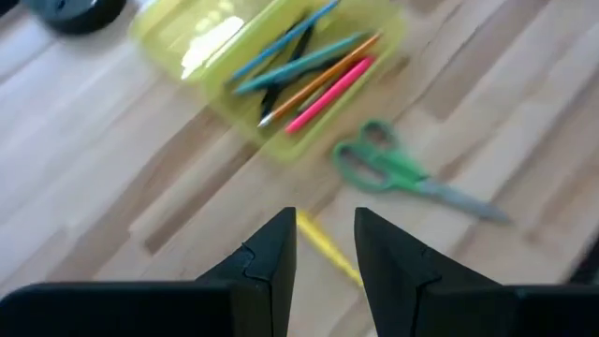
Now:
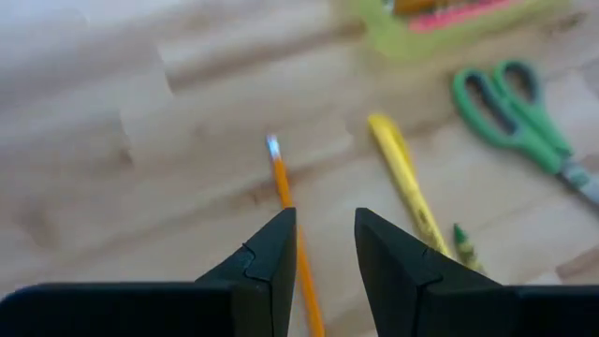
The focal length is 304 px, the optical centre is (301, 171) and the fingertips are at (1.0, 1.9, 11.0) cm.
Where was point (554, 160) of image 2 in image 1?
[419, 186]
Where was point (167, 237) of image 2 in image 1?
out of view
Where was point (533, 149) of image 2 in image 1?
[401, 184]
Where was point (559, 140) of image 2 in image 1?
[418, 170]
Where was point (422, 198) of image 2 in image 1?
[339, 258]
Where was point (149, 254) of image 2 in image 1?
out of view
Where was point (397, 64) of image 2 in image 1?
[290, 161]
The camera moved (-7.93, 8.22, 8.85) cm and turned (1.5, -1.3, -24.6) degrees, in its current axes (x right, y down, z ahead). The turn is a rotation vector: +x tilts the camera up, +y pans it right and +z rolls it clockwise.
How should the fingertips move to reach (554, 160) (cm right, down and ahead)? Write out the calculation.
Match in image 1: (419, 186)
Lens distortion: small
With the camera's turn undone = (419, 186) rotated by (-1.5, 1.3, 24.6) degrees = (408, 244)
Shift in x = 408 - 554 = -146 px
Pixels from centre = 408 - 301 = 107 px
Depth = (focal length * move right - pixels from centre * move ahead) / shift = (304 * (-7.93) - 107 * 8.85) / (-146) = (-2410.72 - 946.95) / (-146) = -3357.67 / (-146) = 23.0 cm
Right of the camera ≈ 19.4 cm
Down from the camera ≈ -0.8 cm
Offset = (right, down, depth) - fingertips = (19.4, -0.8, 23.0) - (1.0, 1.9, 11.0) = (18.4, -2.7, 12.0) cm
Between the fingers? no
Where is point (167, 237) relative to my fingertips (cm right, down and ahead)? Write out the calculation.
Match in image 1: out of view, so can't triangulate
Depth ≈ 19.7 cm
Right of the camera = (x - centre x) * depth / focal length = (167 - 301) * 19.7 / 304 = -8.7 cm
Down from the camera = (y - centre y) * depth / focal length = (237 - 171) * 19.7 / 304 = 4.3 cm
Offset = (right, down, depth) - fingertips = (-8.7, 4.3, 19.7) - (1.0, 1.9, 11.0) = (-9.7, 2.4, 8.7) cm
Between the fingers? no
